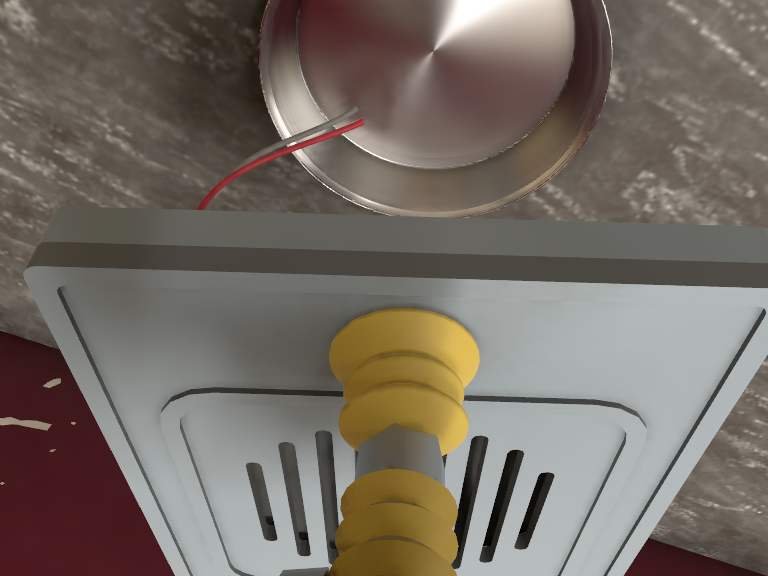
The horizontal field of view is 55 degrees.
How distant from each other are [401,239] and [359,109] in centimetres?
26.0

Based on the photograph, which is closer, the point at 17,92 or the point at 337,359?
the point at 337,359

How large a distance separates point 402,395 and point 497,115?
27.4cm

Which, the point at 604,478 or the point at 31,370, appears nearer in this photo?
the point at 604,478

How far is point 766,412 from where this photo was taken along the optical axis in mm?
507

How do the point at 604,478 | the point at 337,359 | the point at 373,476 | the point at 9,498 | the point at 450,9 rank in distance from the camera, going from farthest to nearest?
the point at 9,498 > the point at 450,9 > the point at 604,478 > the point at 337,359 > the point at 373,476

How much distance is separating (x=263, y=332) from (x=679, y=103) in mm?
305

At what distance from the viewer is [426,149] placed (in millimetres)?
373

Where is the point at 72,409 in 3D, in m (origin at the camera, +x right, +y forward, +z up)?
(-0.209, 0.494, -0.082)

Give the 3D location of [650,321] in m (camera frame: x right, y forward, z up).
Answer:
(0.042, 0.115, -0.005)

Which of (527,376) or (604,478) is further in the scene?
(604,478)

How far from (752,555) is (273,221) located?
2.182 feet

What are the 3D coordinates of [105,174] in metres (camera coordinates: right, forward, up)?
(-0.157, 0.414, 0.064)

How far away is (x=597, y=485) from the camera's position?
0.155 m

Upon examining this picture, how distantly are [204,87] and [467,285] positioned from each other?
0.986 ft

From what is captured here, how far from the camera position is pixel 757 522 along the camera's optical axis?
60.1 cm

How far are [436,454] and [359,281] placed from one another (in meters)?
0.027

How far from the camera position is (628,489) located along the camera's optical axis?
15.5 centimetres

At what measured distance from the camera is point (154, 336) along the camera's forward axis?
12.2cm

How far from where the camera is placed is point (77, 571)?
0.429 m

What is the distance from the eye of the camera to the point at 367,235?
0.114m

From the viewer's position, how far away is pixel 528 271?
0.109 meters

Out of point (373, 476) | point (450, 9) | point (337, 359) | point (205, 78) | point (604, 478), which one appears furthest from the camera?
point (205, 78)
